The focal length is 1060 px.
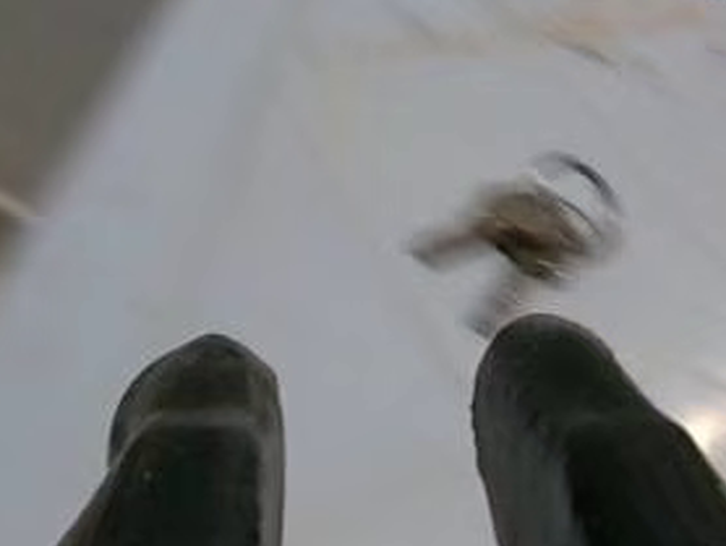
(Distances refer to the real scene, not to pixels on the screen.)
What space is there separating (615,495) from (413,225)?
0.182 meters

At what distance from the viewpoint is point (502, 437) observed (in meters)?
0.096

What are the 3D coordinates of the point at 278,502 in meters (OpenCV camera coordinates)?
(-0.007, 0.018, 0.081)

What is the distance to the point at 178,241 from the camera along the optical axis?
0.213 m

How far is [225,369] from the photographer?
9.3cm

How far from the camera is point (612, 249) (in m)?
0.281

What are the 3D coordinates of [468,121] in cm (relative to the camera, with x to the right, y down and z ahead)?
(2.9, -4.1, 29.4)

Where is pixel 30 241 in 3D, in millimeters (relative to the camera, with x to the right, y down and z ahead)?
(-62, -6, 197)

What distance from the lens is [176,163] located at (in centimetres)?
22.9

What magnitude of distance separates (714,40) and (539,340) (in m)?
0.365

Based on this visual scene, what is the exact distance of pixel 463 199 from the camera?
26.6 centimetres

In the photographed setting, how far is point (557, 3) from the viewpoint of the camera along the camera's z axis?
0.381 meters

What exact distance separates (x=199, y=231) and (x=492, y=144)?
0.103 metres

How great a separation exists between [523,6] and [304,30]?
0.353 ft

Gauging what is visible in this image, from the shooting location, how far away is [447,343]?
0.745ft

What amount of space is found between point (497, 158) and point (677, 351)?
0.070m

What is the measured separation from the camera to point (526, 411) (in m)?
0.089
